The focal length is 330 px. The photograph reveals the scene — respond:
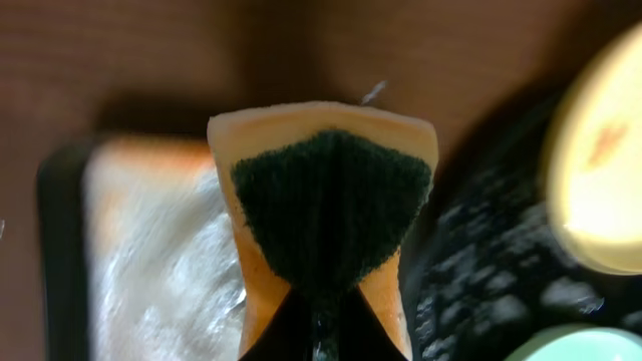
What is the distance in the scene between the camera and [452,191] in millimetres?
214

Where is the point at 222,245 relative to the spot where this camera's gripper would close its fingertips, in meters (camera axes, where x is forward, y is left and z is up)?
(0.097, 0.059, -0.004)

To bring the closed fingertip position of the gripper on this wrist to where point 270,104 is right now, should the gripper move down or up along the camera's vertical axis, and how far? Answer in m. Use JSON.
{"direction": "up", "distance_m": 0.079}

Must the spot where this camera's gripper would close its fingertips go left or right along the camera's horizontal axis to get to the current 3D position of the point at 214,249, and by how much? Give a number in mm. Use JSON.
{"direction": "left", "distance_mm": 63}

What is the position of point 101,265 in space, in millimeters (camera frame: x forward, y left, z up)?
(182, 125, -47)

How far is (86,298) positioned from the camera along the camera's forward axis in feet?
0.60

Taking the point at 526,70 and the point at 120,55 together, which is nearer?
the point at 120,55

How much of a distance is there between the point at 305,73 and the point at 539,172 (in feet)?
0.56

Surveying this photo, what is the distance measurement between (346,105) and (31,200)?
0.614ft

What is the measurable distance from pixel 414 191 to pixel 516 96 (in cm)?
17.4

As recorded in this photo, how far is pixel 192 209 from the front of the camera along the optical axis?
0.608 ft

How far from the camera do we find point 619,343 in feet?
0.78

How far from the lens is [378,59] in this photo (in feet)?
0.64

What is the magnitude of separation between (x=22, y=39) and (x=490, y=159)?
0.28m

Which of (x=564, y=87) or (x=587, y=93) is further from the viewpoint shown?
(x=564, y=87)

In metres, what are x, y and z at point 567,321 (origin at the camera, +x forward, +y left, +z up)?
(0.248, -0.188, -0.108)

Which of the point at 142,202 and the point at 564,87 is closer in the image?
the point at 142,202

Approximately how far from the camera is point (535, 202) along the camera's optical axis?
225 mm

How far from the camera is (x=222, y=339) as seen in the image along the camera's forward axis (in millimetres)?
203

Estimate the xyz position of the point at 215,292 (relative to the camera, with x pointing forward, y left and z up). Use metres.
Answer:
(0.197, 0.065, -0.067)

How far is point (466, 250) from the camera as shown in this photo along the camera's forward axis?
0.22 meters

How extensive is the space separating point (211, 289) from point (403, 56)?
18.3 centimetres

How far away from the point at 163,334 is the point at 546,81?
293 millimetres

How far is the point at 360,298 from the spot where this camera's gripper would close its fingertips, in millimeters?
20

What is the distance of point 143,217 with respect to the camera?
18.1 centimetres
